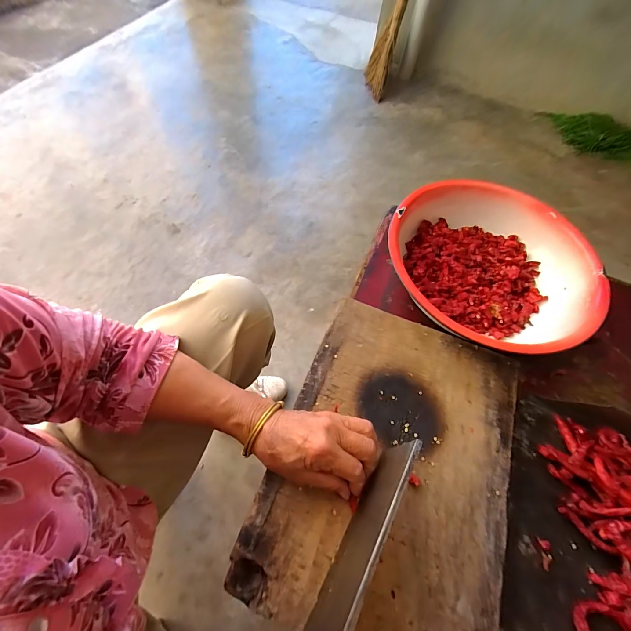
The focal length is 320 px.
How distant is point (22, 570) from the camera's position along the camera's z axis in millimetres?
178

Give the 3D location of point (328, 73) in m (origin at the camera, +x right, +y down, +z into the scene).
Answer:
(0.063, -1.135, 1.514)

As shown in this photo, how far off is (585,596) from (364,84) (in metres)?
1.665

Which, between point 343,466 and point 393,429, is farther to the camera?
point 393,429

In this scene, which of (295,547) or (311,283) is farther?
(311,283)

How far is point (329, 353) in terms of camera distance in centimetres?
40.6

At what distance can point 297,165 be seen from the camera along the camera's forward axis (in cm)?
121.8

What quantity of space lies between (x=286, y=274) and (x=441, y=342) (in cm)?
65.2

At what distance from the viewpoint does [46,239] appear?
1.013m

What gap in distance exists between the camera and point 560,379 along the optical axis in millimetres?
448

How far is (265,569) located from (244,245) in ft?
2.823

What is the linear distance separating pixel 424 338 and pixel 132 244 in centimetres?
94.1

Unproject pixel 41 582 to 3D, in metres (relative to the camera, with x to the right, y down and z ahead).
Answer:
(-0.156, 0.152, 0.184)

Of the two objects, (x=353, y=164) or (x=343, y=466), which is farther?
(x=353, y=164)

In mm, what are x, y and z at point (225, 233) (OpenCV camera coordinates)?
(-288, -260, 1029)

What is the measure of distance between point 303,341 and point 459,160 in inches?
38.90

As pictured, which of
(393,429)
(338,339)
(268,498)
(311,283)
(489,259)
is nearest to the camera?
(268,498)

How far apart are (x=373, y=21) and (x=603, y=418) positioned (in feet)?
7.821

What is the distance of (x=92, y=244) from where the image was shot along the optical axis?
0.985 metres

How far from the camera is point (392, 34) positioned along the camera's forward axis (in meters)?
1.309

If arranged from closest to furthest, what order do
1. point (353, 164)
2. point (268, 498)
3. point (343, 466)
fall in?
1. point (343, 466)
2. point (268, 498)
3. point (353, 164)

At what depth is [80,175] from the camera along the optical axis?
121.7cm

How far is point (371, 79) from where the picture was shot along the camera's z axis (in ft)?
4.700
